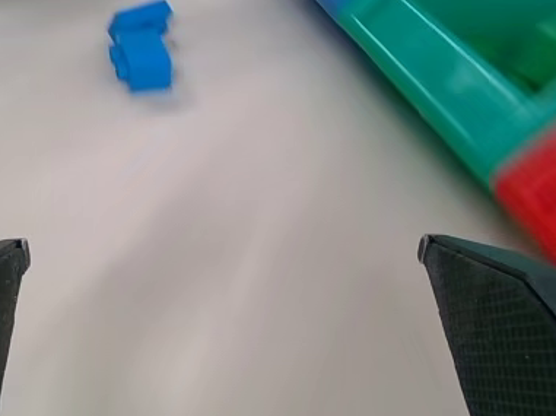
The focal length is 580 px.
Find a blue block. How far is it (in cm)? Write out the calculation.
Pixel: (139, 53)
Edges: (114, 65), (170, 58)
Apparent span = √((170 - 114)² + (65 - 58)²) = 56 px
True span ≈ 2.6 cm
Distance = focal length × true span / apparent span = 580 × 2.6 / 56 = 26.9 cm
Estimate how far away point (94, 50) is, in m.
0.29
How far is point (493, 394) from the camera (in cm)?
7.9
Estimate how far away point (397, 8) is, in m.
0.25
